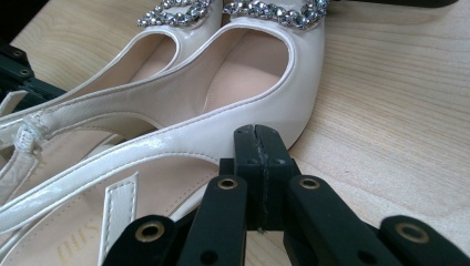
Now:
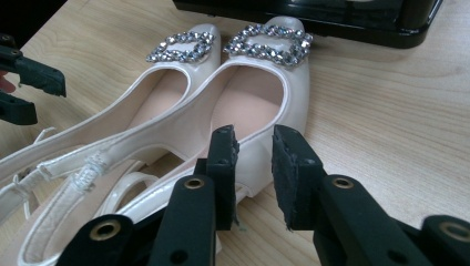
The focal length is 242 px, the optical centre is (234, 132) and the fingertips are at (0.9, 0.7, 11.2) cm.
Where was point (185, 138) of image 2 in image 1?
[170, 111]
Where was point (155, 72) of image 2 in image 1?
[145, 38]
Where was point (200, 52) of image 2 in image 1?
[193, 15]
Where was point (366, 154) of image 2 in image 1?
[388, 134]
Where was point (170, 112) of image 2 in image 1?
[150, 78]
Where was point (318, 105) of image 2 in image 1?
[331, 79]
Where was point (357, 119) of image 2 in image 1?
[377, 92]
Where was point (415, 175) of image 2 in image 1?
[451, 158]
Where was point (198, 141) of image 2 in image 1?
[189, 116]
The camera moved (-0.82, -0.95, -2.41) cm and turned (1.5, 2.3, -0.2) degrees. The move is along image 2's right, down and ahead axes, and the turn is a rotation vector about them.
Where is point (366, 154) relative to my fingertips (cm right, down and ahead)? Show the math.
Same point in image 1: (388, 134)
Lens distortion: small
Corrected for the turn = (388, 134) rotated by (-1.5, -2.3, 0.2) degrees = (375, 141)
Parallax in y = 141 - 154 = -13 px
Pixels from centre = 141 - 132 = 9 px
Depth = (focal length × move down - pixels from centre × move ahead) / parallax = (242 × (-0.95) - 9 × (-2.41)) / (-13) = (-229.9 - (-21.69)) / (-13) = -208.21 / (-13) = 16.0 cm
Right of the camera = (x - centre x) × depth / focal length = (366 - 234) × 16.0 / 242 = 8.7 cm
Down from the camera = (y - centre y) × depth / focal length = (154 - 132) × 16.0 / 242 = 1.5 cm
From the fingertips = (right, down, depth) - fingertips = (8.7, 1.5, 16.0) - (0.9, 0.7, 11.2) = (7.8, 0.8, 4.8) cm
Between the fingers? no
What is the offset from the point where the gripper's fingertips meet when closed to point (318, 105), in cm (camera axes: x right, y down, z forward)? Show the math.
Same point in image 1: (331, 79)
Lens distortion: small
Corrected for the turn = (331, 79) rotated by (-1.5, -2.3, 0.2) degrees = (320, 87)
Parallax in y = 87 - 105 = -18 px
Pixels from centre = 87 - 132 = -45 px
Depth = (focal length × move down - pixels from centre × move ahead) / parallax = (242 × (-0.95) - (-45) × (-2.41)) / (-18) = (-229.9 - 108.45) / (-18) = -338.35 / (-18) = 18.8 cm
Right of the camera = (x - centre x) × depth / focal length = (318 - 234) × 18.8 / 242 = 6.5 cm
Down from the camera = (y - centre y) × depth / focal length = (105 - 132) × 18.8 / 242 = -2.1 cm
From the fingertips = (right, down, depth) - fingertips = (6.5, -2.1, 18.8) - (0.9, 0.7, 11.2) = (5.6, -2.8, 7.6) cm
Between the fingers? no
